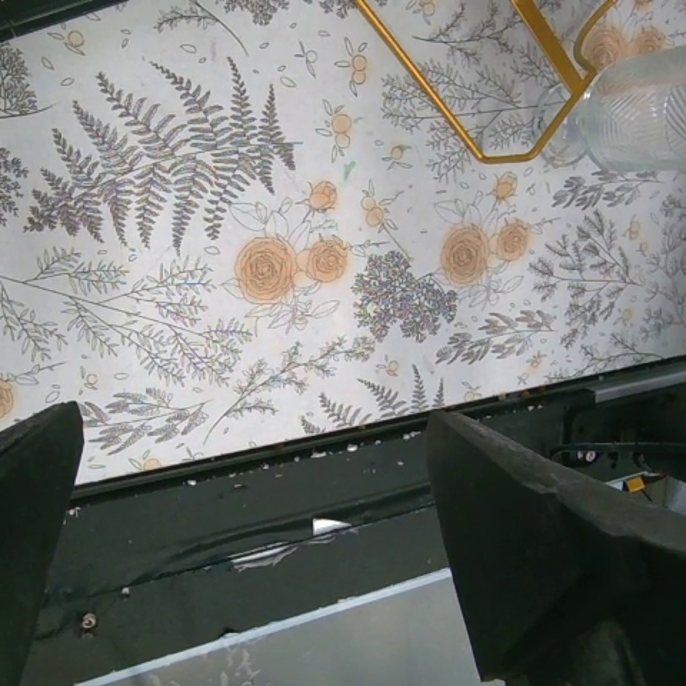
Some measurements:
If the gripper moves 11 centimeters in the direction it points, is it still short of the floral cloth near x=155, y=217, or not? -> Yes.
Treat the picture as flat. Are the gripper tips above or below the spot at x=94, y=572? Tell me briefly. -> The gripper tips appear above the spot at x=94, y=572 in the picture.
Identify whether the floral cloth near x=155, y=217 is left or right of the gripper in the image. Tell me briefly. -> The floral cloth near x=155, y=217 is positioned to the gripper's left.
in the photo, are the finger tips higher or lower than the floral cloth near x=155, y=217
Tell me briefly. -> The finger tips are lower in the photo.
